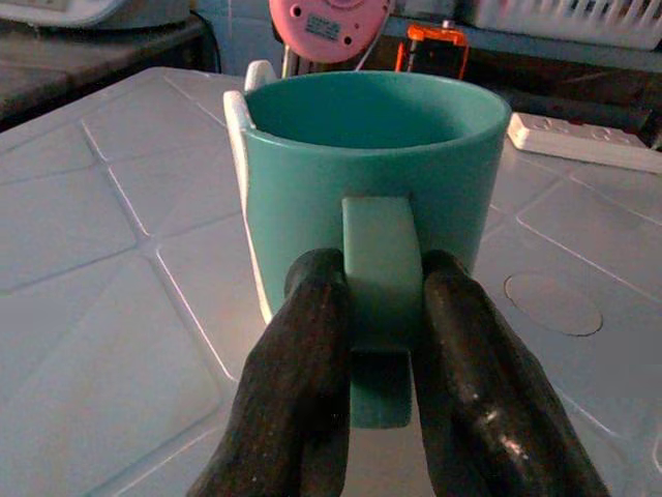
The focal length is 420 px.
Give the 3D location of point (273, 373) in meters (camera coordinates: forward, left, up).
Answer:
(0.060, 0.008, -0.019)

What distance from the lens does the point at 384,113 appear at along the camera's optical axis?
16.2cm

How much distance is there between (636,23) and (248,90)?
1.683 feet

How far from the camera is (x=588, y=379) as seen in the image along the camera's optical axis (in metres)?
0.167

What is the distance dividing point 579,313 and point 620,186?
0.204 meters

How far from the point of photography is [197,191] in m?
0.257

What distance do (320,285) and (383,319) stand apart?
0.044ft

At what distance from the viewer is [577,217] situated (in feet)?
0.944

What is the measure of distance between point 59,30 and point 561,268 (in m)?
0.663

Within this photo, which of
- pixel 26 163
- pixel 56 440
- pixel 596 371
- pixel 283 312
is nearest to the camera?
pixel 283 312

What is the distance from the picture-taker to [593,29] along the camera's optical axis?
0.453m

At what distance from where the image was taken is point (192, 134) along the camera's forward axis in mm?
333

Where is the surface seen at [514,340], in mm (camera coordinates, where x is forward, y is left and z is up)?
(66, -29, -16)

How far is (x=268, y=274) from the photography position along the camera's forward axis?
0.129m

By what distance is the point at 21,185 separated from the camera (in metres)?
0.239

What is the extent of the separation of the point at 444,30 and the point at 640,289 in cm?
29.3

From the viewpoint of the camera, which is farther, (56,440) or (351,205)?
(56,440)

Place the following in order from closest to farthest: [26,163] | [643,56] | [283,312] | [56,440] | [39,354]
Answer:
[283,312] → [56,440] → [39,354] → [26,163] → [643,56]

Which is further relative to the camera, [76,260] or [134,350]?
[76,260]

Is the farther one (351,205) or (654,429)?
(654,429)

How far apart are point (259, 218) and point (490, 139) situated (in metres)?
0.063

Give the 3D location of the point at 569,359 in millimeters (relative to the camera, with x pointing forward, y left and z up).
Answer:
(175, -102, -50)

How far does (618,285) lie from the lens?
8.90 inches
